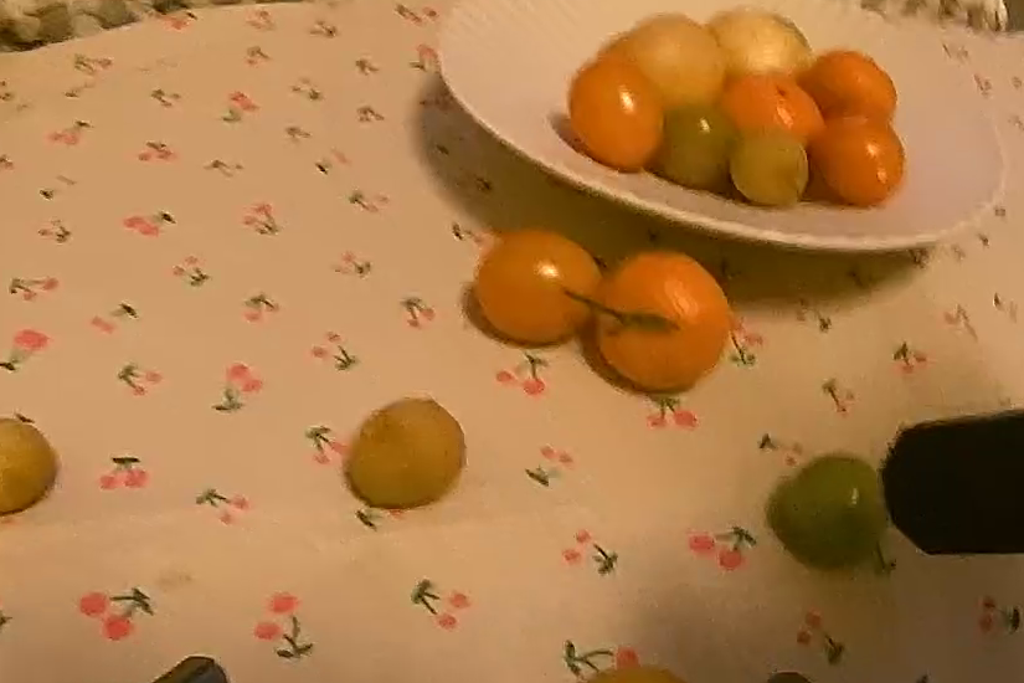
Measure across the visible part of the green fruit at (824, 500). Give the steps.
Physical size ≈ 2.8 cm
Opposite edges: (818, 457), (835, 567)
Apparent size = √((835 − 818)² + (567 − 457)²) = 111 px
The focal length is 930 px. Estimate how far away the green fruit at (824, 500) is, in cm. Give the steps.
Distance = focal length × physical size / apparent size = 930 × 2.8 / 111 = 23.5 cm
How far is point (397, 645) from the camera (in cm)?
20.7
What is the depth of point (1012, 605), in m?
0.219
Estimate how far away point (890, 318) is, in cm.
28.4
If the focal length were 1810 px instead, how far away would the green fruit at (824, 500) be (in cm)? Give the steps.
Distance = focal length × physical size / apparent size = 1810 × 2.8 / 111 = 45.7 cm
